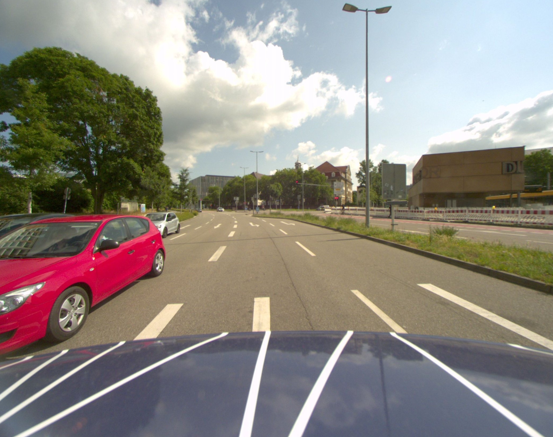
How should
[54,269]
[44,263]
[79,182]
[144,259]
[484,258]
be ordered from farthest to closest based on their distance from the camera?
[79,182]
[484,258]
[144,259]
[44,263]
[54,269]

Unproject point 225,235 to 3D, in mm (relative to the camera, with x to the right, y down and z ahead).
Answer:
(-3105, 1017, 14426)

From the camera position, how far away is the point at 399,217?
96.7ft

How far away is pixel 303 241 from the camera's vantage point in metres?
11.4

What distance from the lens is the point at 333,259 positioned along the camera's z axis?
7450mm

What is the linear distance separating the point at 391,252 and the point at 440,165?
27266mm

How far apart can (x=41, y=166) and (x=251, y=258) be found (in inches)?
328

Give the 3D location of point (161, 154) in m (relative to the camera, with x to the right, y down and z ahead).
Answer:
(-14.27, -7.84, 29.29)

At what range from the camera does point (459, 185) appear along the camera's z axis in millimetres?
28743

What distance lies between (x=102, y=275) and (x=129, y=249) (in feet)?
2.99

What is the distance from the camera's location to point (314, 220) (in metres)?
22.2

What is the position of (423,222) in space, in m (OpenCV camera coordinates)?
(13.05, 0.33, 22.12)

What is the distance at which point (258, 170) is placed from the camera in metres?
47.0

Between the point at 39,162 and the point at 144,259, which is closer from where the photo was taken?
the point at 144,259

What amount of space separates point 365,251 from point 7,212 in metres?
36.9

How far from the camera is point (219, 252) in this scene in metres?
9.16

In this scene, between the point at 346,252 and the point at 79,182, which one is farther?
the point at 79,182

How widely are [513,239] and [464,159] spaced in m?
21.7

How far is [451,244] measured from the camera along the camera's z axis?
9031 millimetres

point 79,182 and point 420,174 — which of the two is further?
point 420,174

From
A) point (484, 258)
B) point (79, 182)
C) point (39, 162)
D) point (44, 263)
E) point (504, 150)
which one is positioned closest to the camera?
point (44, 263)

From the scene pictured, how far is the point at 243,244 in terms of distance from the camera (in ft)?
35.0

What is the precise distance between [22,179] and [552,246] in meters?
19.8
